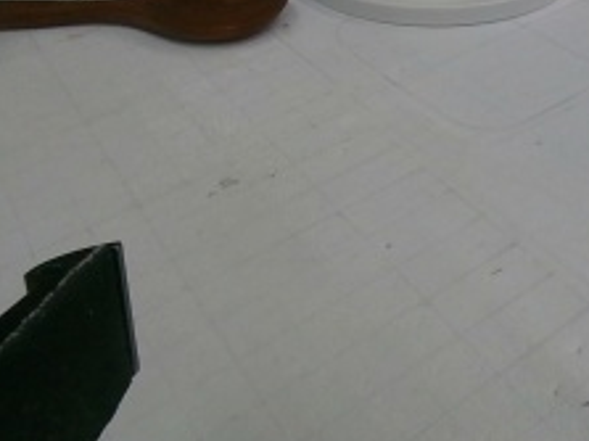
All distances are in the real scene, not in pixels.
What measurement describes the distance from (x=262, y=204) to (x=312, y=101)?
8.0 centimetres

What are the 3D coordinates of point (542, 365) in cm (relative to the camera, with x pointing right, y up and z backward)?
(8.6, -5.0, -19.1)

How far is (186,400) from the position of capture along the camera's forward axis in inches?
7.79

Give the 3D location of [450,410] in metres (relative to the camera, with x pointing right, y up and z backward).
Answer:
(0.052, -0.063, -0.184)

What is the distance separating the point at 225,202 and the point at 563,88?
18.9 cm

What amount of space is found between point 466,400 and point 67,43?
0.329 meters

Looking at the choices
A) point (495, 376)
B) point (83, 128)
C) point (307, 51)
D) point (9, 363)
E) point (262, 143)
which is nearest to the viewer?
point (9, 363)

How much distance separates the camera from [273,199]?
261 millimetres

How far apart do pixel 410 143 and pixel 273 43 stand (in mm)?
126

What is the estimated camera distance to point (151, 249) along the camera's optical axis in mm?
248

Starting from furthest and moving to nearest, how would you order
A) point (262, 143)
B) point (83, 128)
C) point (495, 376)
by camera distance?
point (83, 128)
point (262, 143)
point (495, 376)

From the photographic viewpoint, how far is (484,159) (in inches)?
10.45

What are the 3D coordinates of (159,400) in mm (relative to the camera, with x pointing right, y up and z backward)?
(-46, -62, -199)

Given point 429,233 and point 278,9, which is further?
point 278,9

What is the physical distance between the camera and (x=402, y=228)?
24.1 centimetres

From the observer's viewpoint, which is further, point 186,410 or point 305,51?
point 305,51

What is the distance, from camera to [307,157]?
0.279 m

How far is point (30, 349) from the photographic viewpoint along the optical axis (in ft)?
0.226

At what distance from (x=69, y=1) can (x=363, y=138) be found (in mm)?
244

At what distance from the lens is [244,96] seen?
0.321 m

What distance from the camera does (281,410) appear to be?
191 millimetres

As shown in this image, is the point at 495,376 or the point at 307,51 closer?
the point at 495,376

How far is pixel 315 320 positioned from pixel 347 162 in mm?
90
